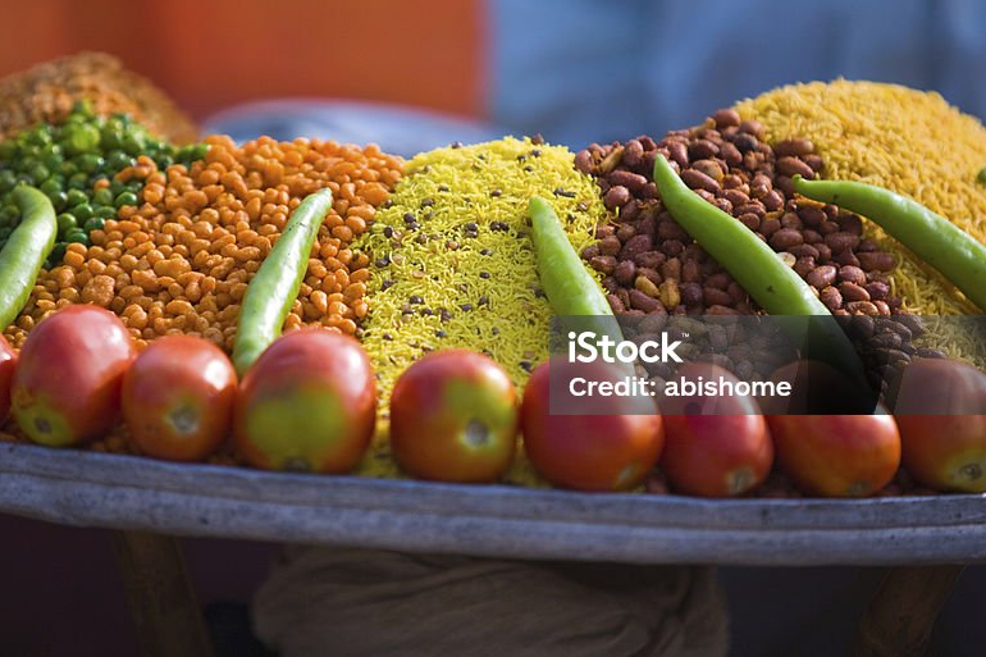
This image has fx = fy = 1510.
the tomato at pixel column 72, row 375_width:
49 mm
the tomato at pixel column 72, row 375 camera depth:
505 mm
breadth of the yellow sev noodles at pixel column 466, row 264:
77 mm
